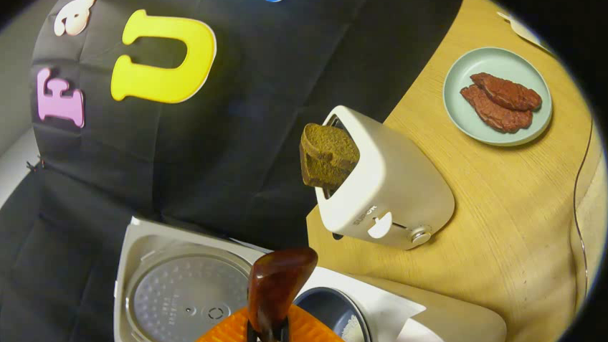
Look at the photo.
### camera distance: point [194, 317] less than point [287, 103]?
yes

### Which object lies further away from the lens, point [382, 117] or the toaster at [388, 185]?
point [382, 117]

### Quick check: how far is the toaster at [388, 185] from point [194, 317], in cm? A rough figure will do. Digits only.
30

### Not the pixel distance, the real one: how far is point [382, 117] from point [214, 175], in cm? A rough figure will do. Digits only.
51

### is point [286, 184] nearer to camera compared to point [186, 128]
no

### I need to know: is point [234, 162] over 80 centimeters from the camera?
no

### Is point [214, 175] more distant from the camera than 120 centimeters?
no

